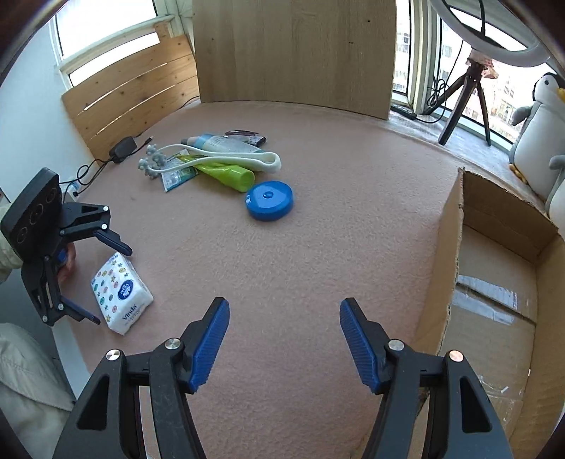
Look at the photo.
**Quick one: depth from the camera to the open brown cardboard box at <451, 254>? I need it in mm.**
122 millimeters.

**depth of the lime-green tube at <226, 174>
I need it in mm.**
246 millimeters.

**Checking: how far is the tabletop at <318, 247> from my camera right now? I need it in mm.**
201 millimeters.

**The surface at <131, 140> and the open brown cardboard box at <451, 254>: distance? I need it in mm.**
645 millimeters.

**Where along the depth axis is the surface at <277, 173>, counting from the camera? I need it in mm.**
273 millimeters.

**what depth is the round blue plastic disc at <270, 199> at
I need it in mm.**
225 millimeters.

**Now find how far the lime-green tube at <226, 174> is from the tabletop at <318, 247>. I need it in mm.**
140 millimeters.

